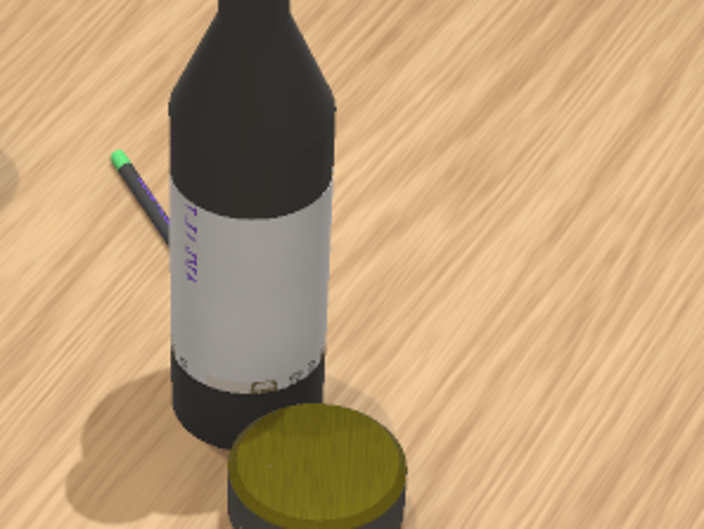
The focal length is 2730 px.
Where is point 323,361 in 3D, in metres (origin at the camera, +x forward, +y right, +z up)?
(1.342, -0.014, -0.048)

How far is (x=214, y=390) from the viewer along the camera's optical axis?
1318 mm

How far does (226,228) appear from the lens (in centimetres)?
124.7

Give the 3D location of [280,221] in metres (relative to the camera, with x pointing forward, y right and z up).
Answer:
(1.246, -0.032, 0.019)

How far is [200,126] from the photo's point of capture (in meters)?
1.221

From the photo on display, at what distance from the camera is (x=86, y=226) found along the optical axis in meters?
1.462

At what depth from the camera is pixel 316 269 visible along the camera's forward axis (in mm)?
1284

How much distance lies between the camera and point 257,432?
1.302 m

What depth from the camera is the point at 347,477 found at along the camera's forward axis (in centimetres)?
128.2

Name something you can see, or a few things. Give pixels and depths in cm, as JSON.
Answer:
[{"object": "bottle", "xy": [250, 188], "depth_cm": 122.9}]

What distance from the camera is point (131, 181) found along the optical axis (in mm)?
1480
